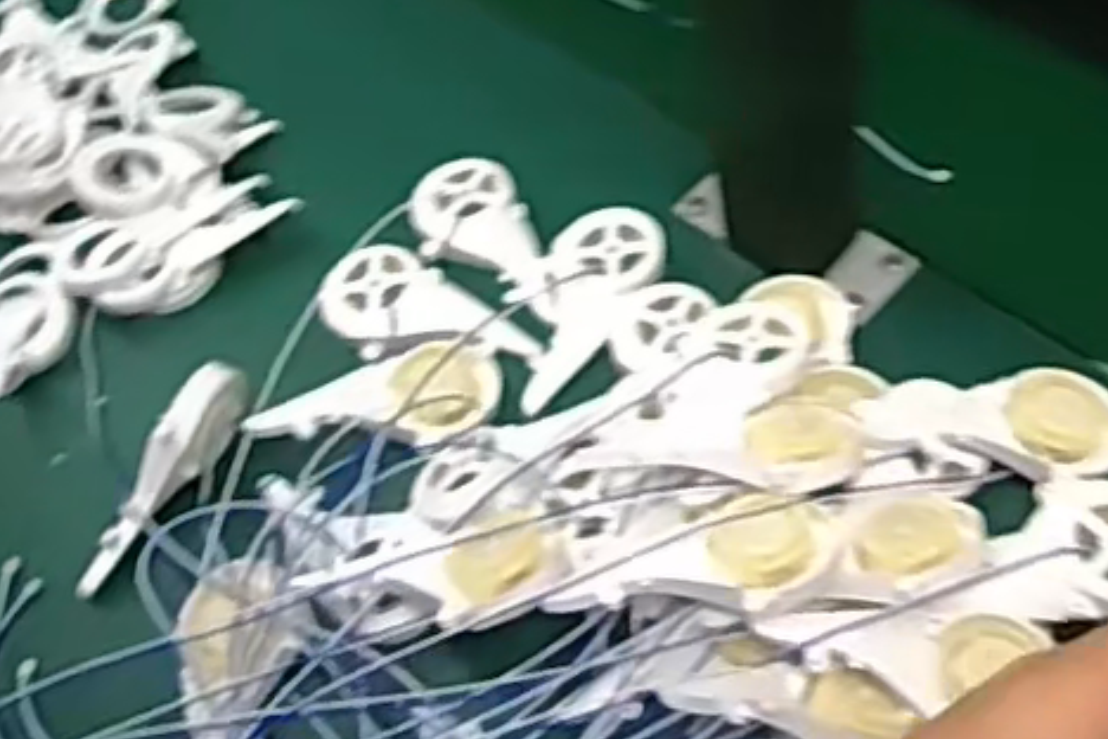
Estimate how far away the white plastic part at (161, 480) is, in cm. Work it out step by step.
Edge pixels: (237, 368), (83, 599)
Real span ≈ 10.5 cm
Apparent span = √((237 - 83)² + (599 - 368)²) = 278 px
Focal length ≈ 1340 px
Depth = focal length × real span / apparent span = 1340 × 10.5 / 278 = 50.6 cm
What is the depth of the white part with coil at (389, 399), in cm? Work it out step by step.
Edge pixels: (253, 438), (493, 351)
Real span ≈ 9.8 cm
Apparent span = √((493 - 253)² + (438 - 351)²) = 255 px
Depth = focal length × real span / apparent span = 1340 × 9.8 / 255 = 51.5 cm
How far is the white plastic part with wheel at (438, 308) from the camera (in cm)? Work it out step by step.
Edge pixels: (322, 325), (531, 337)
Real span ≈ 8.5 cm
Apparent span = √((531 - 322)² + (337 - 325)²) = 209 px
Depth = focal length × real span / apparent span = 1340 × 8.5 / 209 = 54.5 cm
